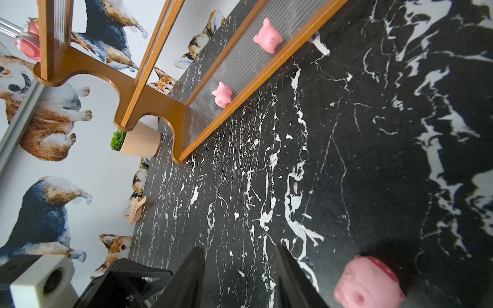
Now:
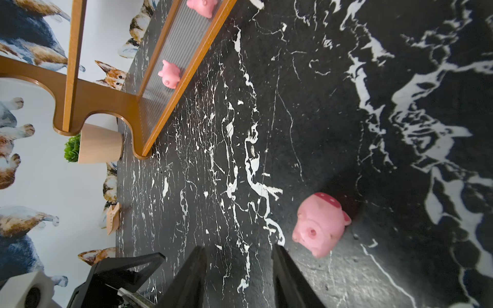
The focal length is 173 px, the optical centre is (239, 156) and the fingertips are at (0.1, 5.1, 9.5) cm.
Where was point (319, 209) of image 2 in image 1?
[373, 277]
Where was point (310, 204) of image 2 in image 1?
[362, 268]
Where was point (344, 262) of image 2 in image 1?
out of view
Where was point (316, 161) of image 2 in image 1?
[369, 220]
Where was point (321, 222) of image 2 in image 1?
[373, 292]
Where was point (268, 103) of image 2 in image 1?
[321, 146]
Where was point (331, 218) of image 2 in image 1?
[386, 291]
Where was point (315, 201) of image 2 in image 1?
[369, 267]
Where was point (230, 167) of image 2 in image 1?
[268, 197]
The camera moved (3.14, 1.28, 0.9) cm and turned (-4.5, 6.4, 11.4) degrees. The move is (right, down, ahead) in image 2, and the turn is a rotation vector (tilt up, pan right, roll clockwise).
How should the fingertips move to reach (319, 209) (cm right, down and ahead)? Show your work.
Same point in image 1: (373, 277)
Lens distortion: small
Corrected for the turn = (373, 277) rotated by (4.5, -6.4, -11.4) degrees = (357, 226)
Disparity in x = 357 - 319 = 38 px
Pixels from centre = 357 - 239 = 118 px
Depth = (focal length · move right - pixels from centre · move ahead) / disparity = (173 · 3.14 - 118 · 0.9) / 38 = (543.22 - 106.2) / 38 = 437.02 / 38 = 11.5 cm
Right of the camera = (x - centre x) · depth / focal length = (319 - 239) · 11.5 / 173 = 5.3 cm
Down from the camera = (y - centre y) · depth / focal length = (209 - 156) · 11.5 / 173 = 3.5 cm
Offset = (right, down, depth) - fingertips = (5.3, 3.5, 11.5) - (0.1, 5.1, 9.5) = (5.2, -1.6, 2.0) cm
Between the fingers? no
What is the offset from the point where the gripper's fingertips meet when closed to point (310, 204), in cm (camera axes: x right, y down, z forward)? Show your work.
Same point in image 1: (362, 268)
Lens distortion: small
Corrected for the turn = (362, 268) rotated by (4.5, -6.4, -11.4) degrees = (347, 221)
Disparity in x = 347 - 310 = 37 px
Pixels from centre = 347 - 239 = 108 px
Depth = (focal length · move right - pixels from centre · move ahead) / disparity = (173 · 3.14 - 108 · 0.9) / 37 = (543.22 - 97.2) / 37 = 446.02 / 37 = 12.1 cm
Right of the camera ≈ 5.0 cm
Down from the camera ≈ 3.2 cm
Offset = (right, down, depth) - fingertips = (5.0, 3.2, 12.1) - (0.1, 5.1, 9.5) = (4.9, -1.9, 2.6) cm
Between the fingers? no
